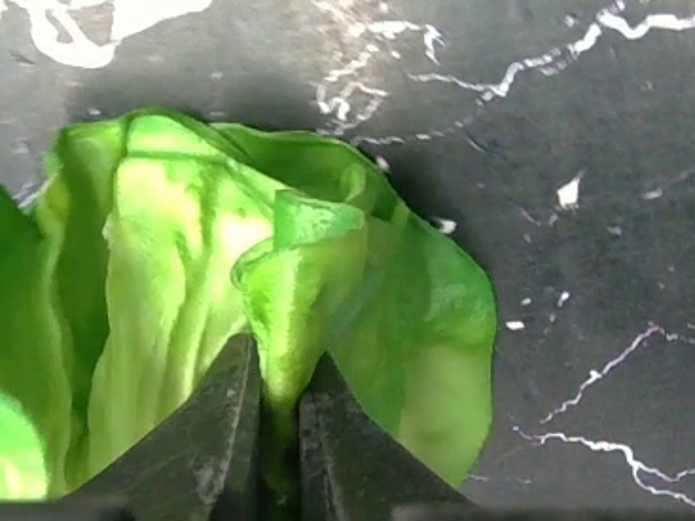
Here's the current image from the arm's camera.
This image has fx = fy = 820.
(1) Which is nearest the camera out of the spot at (648, 179) and the spot at (201, 419)?
Solution: The spot at (201, 419)
(2) From the camera, how far is the spot at (313, 33) (cm)?
Solution: 18.6 cm
(3) In this picture, how far from the camera is the spot at (597, 36) (cm)?
Solution: 17.7 cm
(4) What depth would a depth sensor at the camera report for the spot at (16, 482) (cm)?
Solution: 12.2 cm
(5) How far into the scene is the spot at (631, 186), counting from the camera (cm)?
Solution: 18.7 cm
(6) How far is the spot at (222, 258) from where the picture was taken (cm)?
Solution: 14.9 cm
